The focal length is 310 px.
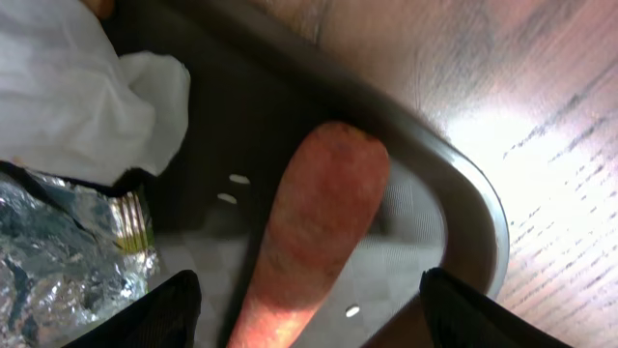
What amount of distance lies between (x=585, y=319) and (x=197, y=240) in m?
0.155

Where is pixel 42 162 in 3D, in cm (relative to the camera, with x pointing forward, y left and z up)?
(8.2, 7.1, 0.3)

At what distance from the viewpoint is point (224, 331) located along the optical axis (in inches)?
5.47

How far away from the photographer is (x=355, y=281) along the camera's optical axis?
0.122m

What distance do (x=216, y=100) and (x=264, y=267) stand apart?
55 millimetres

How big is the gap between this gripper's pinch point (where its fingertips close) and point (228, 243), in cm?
4.1

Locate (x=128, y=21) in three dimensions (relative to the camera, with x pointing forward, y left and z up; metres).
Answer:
(0.094, 0.056, 0.046)

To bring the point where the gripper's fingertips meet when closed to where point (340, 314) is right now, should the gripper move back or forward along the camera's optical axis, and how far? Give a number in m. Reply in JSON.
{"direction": "forward", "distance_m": 0.033}

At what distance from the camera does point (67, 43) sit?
0.082 metres

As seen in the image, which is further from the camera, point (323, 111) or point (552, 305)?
point (552, 305)

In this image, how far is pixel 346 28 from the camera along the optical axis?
92 millimetres

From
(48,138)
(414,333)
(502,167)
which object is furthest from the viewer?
(414,333)

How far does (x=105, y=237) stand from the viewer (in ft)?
0.325

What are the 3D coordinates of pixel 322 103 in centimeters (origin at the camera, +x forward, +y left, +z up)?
(9.7, -0.3, 2.2)

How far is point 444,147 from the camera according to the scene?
3.51 inches

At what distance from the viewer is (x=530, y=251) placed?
0.370 feet

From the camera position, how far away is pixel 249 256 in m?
0.122

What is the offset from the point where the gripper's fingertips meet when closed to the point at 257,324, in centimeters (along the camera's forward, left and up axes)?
(1.1, 1.8, -1.7)

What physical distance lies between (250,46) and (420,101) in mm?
54

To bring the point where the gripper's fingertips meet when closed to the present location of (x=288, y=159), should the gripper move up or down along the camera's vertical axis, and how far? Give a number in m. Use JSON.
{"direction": "up", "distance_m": 0.039}

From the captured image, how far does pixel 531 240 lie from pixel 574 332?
0.049 m

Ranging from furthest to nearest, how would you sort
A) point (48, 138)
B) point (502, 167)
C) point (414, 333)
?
point (414, 333) > point (502, 167) > point (48, 138)

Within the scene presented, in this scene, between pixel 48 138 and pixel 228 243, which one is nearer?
pixel 48 138

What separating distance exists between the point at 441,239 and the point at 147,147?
4.00 inches

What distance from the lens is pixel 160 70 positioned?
0.096m

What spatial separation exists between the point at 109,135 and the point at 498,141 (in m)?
0.114
